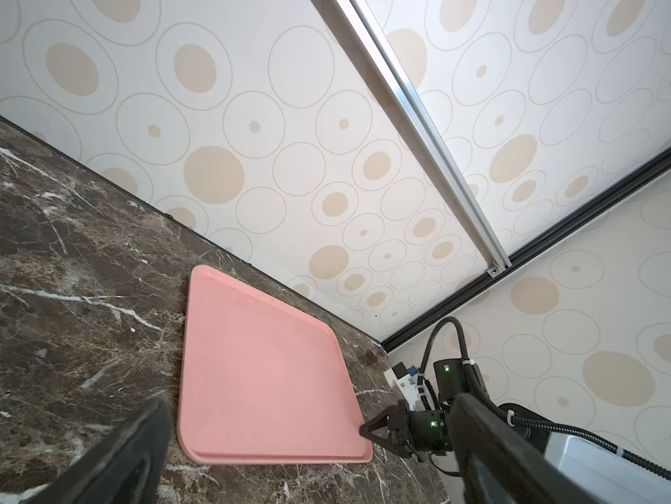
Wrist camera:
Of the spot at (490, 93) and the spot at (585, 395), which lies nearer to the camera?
spot at (490, 93)
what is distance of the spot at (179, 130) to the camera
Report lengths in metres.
0.431
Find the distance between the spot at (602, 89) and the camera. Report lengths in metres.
0.612
